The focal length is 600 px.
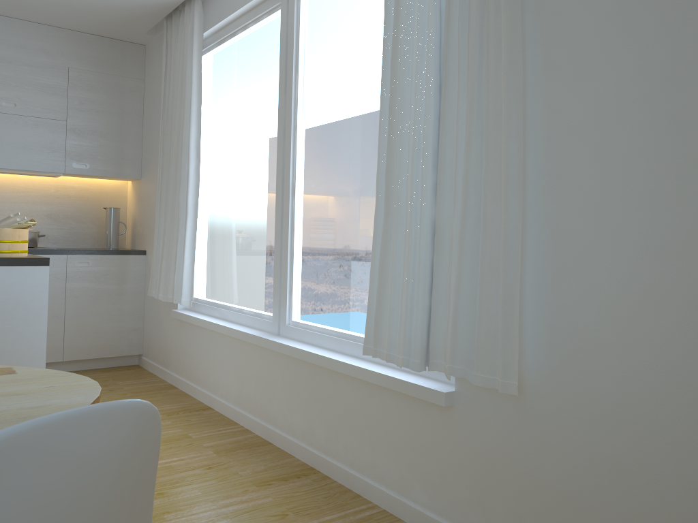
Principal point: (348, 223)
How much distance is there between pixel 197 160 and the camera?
406 centimetres

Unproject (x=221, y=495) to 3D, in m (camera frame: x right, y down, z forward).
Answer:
(-0.53, 1.13, 2.49)

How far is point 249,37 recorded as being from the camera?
3769mm

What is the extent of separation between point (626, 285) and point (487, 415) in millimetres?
665

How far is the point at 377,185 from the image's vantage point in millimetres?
2389

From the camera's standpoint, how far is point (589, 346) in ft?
5.63

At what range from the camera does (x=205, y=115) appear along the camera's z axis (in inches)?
169

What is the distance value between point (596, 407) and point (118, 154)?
14.4 feet

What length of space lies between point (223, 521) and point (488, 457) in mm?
1030

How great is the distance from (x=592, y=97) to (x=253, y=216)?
230cm

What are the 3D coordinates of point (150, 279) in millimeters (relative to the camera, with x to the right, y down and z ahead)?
(-1505, 427, 4585)

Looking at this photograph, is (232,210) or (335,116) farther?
(232,210)

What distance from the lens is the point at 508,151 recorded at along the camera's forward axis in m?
1.87

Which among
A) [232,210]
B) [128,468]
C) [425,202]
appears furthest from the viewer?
[232,210]

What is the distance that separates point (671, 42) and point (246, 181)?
2622 millimetres

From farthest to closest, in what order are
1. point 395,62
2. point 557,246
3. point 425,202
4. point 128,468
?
point 395,62 → point 425,202 → point 557,246 → point 128,468

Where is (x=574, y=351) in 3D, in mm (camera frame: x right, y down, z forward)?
(656, 371, 1753)

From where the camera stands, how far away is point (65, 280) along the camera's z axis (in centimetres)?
460

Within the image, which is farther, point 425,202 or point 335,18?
point 335,18

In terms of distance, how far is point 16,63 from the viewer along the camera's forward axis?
15.1 ft

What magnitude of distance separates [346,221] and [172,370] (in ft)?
7.41

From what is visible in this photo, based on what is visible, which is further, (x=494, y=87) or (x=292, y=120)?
(x=292, y=120)

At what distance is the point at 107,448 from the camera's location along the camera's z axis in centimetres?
60
